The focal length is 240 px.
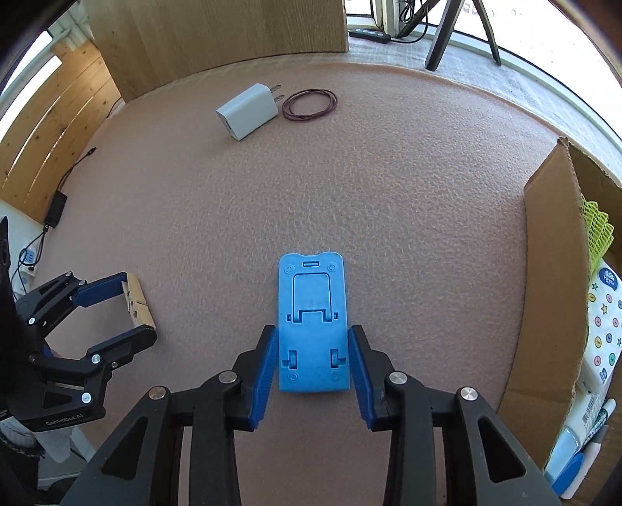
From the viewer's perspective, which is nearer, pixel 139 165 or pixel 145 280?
pixel 145 280

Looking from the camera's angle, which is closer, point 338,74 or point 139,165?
point 338,74

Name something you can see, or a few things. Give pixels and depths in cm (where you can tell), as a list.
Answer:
- blue phone stand [311,311]: 12.6 cm
- pink mat [388,187]: 15.0 cm
- cardboard box [551,272]

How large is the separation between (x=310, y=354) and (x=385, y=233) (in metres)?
0.083

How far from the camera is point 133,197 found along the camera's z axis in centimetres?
20.4

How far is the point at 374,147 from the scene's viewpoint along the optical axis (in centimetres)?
16.1

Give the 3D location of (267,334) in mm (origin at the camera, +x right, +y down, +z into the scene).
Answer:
(-22, 31, 112)

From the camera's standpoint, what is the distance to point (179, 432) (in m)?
0.060

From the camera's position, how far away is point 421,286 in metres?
0.128

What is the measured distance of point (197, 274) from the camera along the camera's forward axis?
0.157 m

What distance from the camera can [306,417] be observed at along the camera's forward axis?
4.68 inches

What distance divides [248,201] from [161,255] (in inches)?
3.40

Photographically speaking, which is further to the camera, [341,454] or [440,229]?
[440,229]

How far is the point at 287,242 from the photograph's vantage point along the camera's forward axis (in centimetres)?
15.1

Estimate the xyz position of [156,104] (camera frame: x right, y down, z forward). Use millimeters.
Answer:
(-276, -293, 281)

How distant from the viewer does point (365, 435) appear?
0.110 m

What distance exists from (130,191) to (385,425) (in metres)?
0.314

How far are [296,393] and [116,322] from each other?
17.7cm
